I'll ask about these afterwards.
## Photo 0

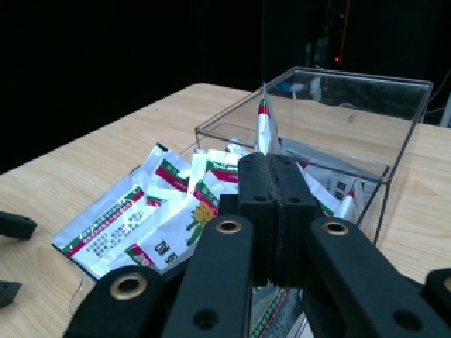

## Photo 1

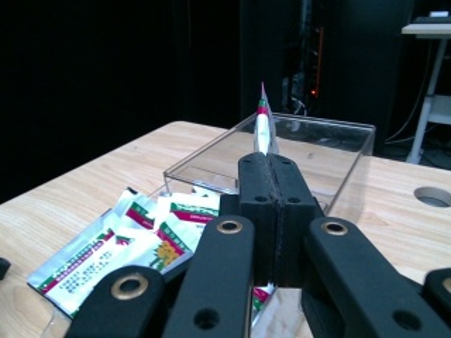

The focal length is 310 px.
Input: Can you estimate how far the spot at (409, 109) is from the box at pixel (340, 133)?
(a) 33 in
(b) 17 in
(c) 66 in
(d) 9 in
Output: c
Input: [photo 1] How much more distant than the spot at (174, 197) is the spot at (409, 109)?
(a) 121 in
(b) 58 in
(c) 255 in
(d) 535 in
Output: b
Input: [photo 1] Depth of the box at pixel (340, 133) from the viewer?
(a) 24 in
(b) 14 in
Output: b
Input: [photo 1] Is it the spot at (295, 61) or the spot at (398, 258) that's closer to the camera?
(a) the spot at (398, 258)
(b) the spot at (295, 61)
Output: a
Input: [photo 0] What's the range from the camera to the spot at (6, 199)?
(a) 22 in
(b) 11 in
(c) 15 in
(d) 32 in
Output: c
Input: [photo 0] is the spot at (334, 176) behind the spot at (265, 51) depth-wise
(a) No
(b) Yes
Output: a
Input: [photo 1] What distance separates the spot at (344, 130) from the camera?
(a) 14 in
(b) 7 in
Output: a
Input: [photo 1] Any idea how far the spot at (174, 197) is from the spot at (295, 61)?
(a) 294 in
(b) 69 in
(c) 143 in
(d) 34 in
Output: b
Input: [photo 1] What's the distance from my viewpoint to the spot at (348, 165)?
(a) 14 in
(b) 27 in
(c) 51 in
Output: a
